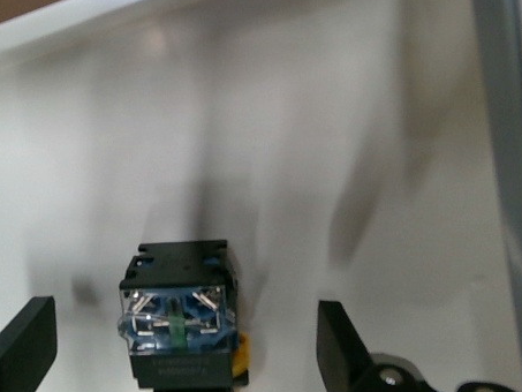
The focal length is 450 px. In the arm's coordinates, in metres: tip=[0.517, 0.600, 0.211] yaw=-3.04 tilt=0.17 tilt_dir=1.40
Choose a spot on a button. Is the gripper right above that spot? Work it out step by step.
Button: pixel (176, 314)
Spot straight below the gripper: (190, 309)
Error right in the image: about -0.002 m
Error up in the image: about 0.013 m
Image right, in the arm's axes = (cos(yaw), sin(yaw)) = (cos(-3.04), sin(-3.04)) = (-0.995, -0.101)
Image up, in the arm's axes = (-sin(yaw), cos(yaw)) = (0.101, -0.995)
Move = error right * image right + error up * image up = -0.002 * (-0.995, -0.101) + 0.013 * (0.101, -0.995) = (0.003, -0.013) m
Goal = tip + move = (0.517, 0.600) + (0.003, -0.013) = (0.520, 0.587) m
Distance to move = sqrt(0.003^2 + (-0.013)^2) = 0.013 m
Lined up (within 0.02 m)? 0.013 < 0.02, so yes
